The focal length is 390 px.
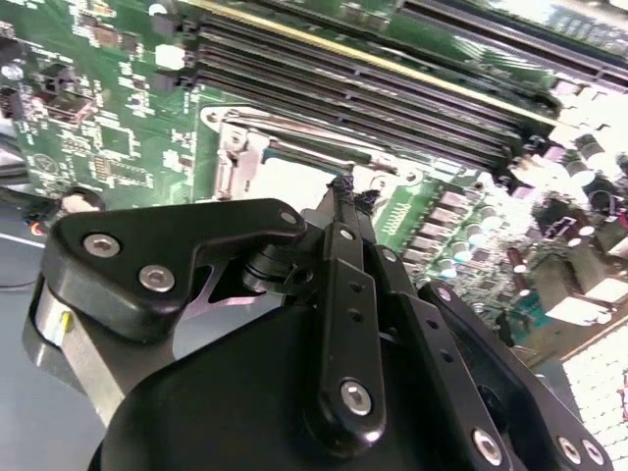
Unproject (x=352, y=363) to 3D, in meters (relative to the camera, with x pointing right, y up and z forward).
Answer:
(0.007, -0.023, 0.068)

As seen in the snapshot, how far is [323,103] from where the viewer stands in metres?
0.160

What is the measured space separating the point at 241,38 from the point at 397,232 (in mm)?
120

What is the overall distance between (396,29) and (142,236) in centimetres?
11.5

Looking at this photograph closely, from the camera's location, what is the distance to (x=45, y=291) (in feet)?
0.242

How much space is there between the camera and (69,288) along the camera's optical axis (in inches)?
2.73

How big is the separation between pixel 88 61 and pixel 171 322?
0.466ft

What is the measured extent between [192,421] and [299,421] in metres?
0.017

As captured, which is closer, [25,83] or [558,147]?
[558,147]

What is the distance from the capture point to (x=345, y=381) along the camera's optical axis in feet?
0.212

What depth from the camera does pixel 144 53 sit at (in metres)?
0.156

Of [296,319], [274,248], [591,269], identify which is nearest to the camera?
[296,319]

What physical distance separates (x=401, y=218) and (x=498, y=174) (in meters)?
0.052

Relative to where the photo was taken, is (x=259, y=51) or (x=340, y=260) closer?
(x=340, y=260)

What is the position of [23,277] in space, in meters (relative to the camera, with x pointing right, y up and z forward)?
(-0.168, -0.025, 0.224)

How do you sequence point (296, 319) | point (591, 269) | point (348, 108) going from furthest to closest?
point (591, 269), point (348, 108), point (296, 319)

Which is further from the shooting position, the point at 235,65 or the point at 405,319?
the point at 235,65

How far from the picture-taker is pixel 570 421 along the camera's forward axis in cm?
8.5

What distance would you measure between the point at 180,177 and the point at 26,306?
116 mm

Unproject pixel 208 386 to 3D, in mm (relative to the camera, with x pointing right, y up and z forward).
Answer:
(-16, -24, 61)

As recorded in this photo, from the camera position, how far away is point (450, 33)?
0.452ft

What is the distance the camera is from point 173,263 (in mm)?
77

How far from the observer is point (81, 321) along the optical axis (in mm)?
70
